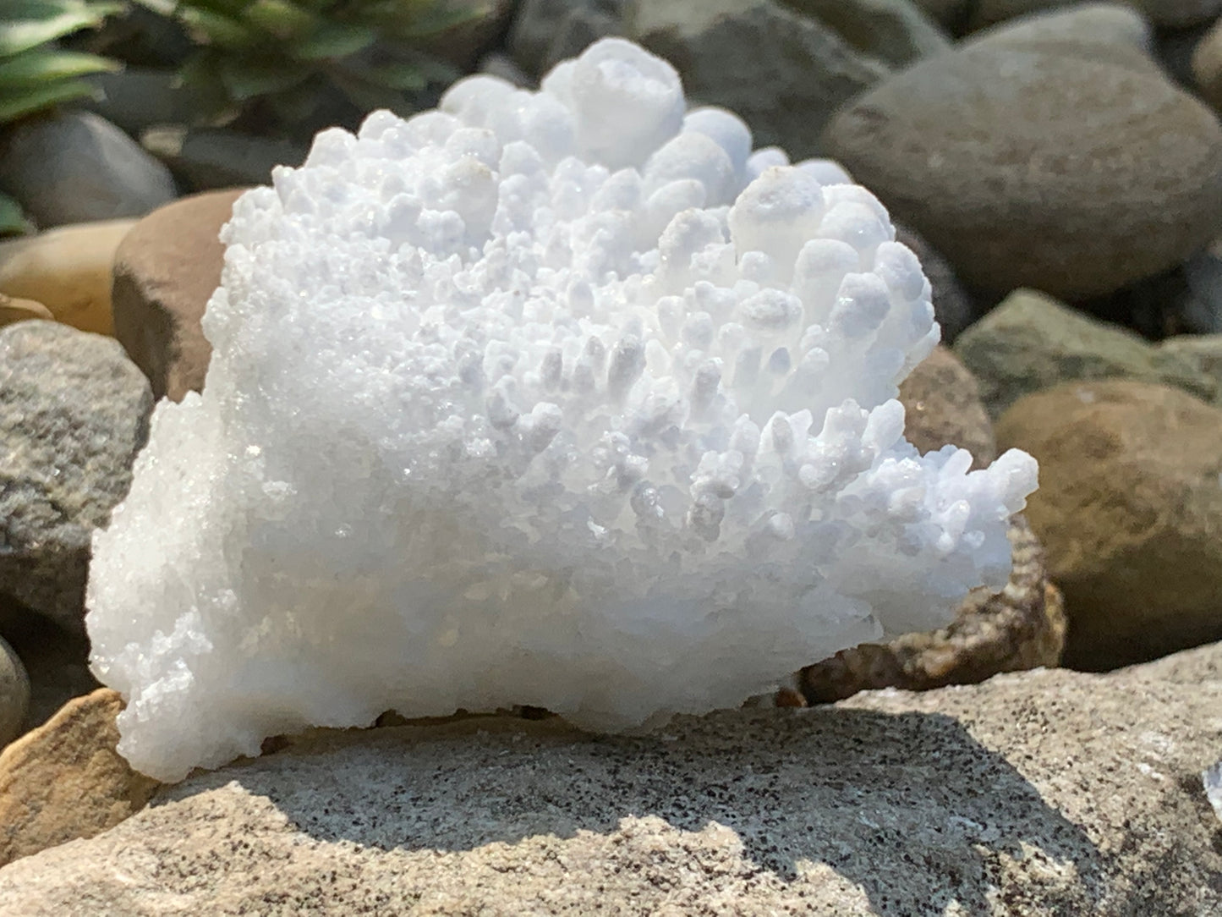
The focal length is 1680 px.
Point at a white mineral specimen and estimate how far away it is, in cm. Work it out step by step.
Pixel: (535, 428)
Edge pixels: (95, 553), (931, 318)
Apparent size = sqrt((931 - 95)^2 + (553 - 318)^2) = 868 px
Physical size ≈ 9.0 cm
Distance from the camera = focal length * physical size / apparent size = 1680 * 9.0 / 868 = 17.4 cm
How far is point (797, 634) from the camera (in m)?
0.17
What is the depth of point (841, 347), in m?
0.17
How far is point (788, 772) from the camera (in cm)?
17.7
